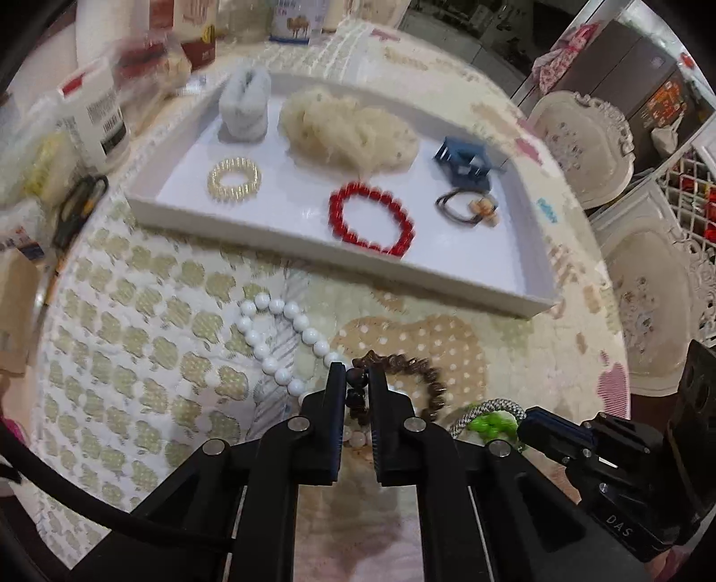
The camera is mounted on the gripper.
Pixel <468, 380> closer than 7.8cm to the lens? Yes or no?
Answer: no
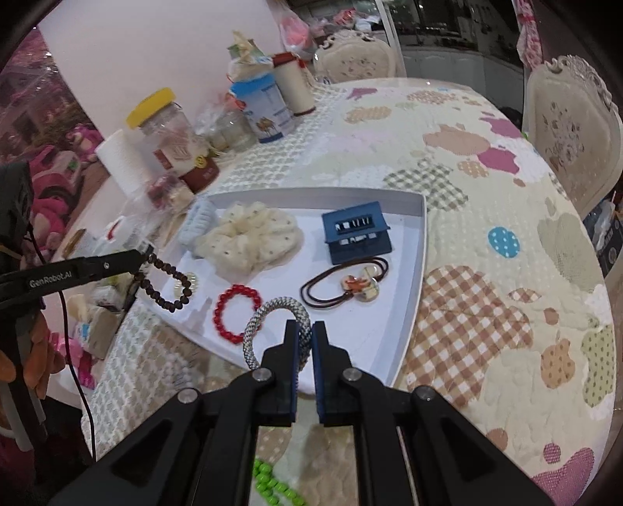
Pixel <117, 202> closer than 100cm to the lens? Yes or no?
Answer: yes
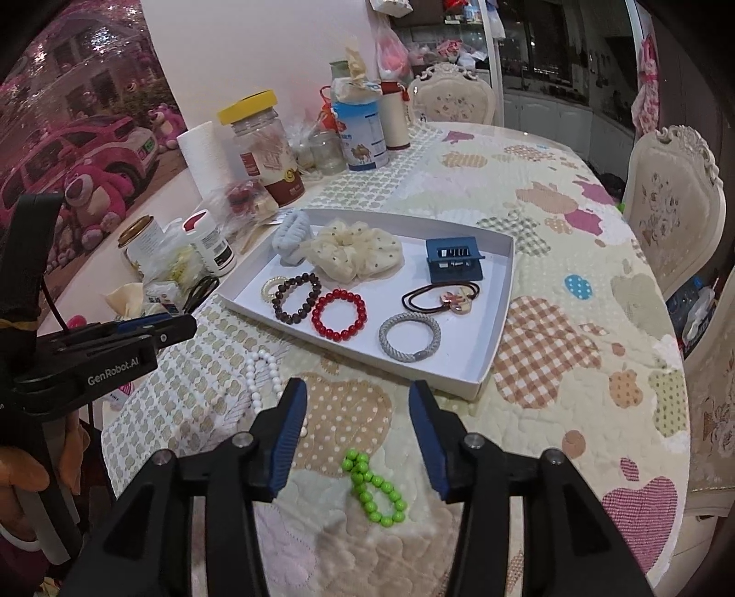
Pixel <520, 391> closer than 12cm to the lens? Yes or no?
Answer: no
